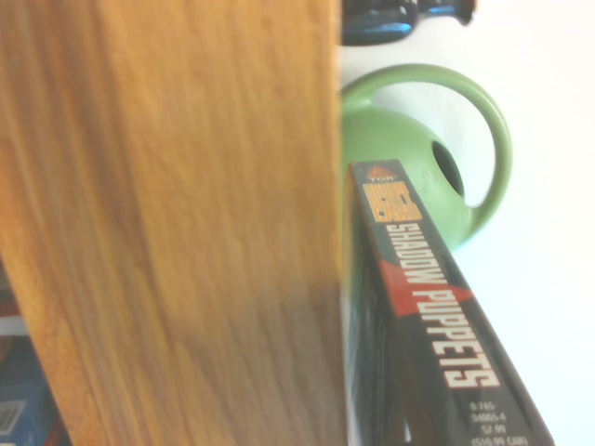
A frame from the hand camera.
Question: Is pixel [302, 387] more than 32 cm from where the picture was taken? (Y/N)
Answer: N

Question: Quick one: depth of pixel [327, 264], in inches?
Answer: 6.1

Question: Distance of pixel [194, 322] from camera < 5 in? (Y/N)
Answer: N

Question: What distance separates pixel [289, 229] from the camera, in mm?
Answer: 150

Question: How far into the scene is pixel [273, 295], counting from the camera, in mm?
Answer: 160

